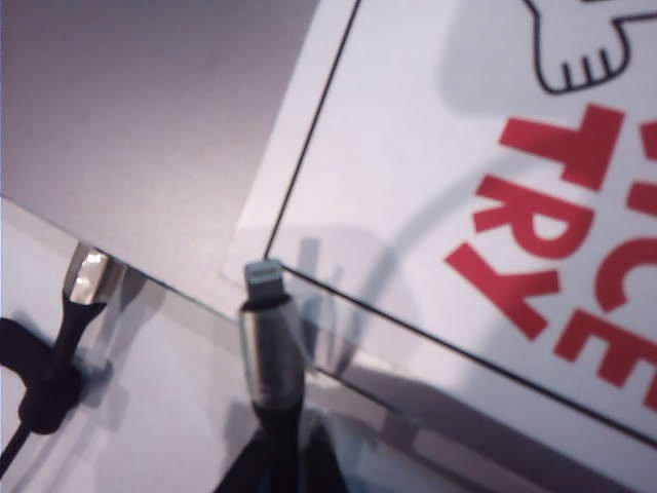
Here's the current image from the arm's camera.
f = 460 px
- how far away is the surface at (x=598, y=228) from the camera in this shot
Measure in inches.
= 2.7
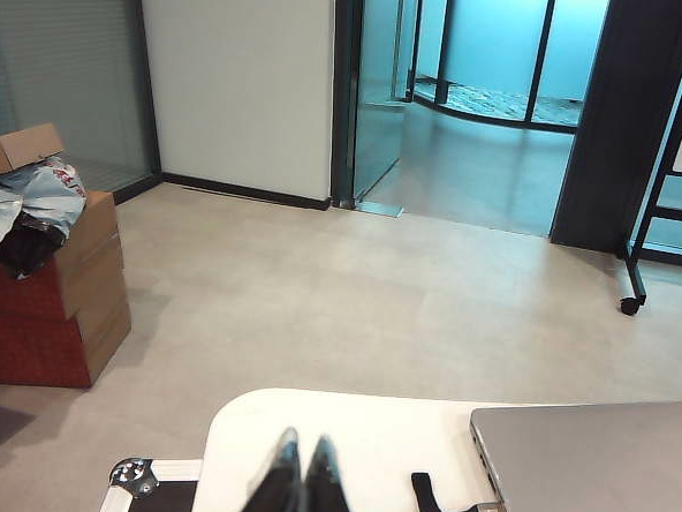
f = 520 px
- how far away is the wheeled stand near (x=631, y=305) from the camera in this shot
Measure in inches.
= 72.0
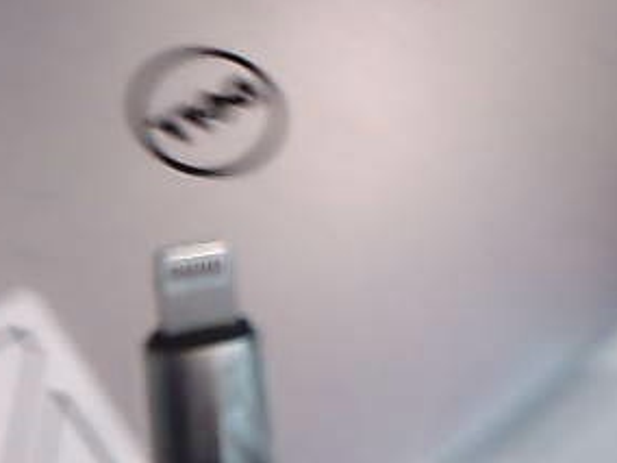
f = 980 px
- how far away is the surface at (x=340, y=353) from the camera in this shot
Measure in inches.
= 9.7
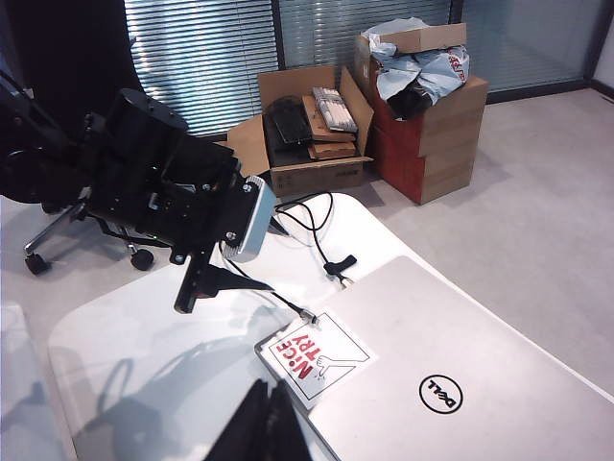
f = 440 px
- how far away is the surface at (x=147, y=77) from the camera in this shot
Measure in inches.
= 80.7
